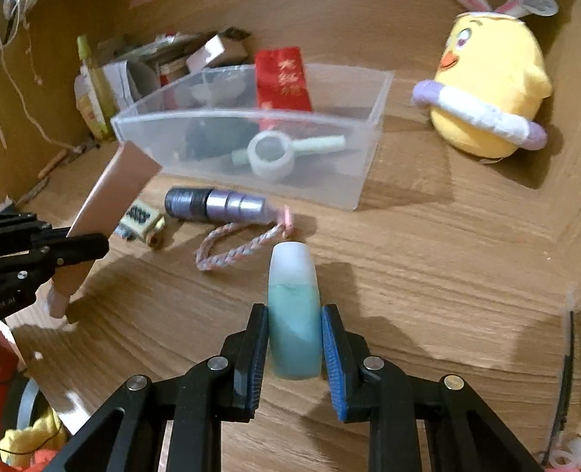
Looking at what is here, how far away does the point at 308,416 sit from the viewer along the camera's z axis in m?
0.11

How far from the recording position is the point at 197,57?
0.33 metres

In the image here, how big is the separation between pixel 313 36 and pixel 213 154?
0.28 m

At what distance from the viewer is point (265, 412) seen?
0.11 metres

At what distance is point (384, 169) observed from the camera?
9.26 inches

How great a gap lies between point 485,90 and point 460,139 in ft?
0.21

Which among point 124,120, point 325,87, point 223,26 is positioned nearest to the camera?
point 124,120

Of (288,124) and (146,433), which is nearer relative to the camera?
(146,433)

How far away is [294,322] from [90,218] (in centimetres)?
15.0

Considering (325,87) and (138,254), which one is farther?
(325,87)

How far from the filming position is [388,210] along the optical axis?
197 mm

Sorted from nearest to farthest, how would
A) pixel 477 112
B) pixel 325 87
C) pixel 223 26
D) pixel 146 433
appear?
pixel 146 433, pixel 477 112, pixel 325 87, pixel 223 26

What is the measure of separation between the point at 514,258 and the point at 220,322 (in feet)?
0.72

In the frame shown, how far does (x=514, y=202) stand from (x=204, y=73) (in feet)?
1.35

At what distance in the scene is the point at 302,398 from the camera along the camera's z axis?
11.3cm

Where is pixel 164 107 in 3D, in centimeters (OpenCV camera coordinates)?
(-15.4, -15.9, 27.5)

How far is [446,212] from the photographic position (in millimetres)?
191

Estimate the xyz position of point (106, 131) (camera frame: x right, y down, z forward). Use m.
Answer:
(-0.332, -0.193, 0.369)

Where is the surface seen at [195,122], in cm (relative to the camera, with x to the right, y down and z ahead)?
(-7.6, -9.1, 18.9)

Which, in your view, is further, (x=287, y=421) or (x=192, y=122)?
(x=192, y=122)

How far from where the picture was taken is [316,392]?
11.4 cm

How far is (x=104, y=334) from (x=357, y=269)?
0.584 feet

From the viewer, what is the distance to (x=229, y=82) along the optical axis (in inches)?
12.32
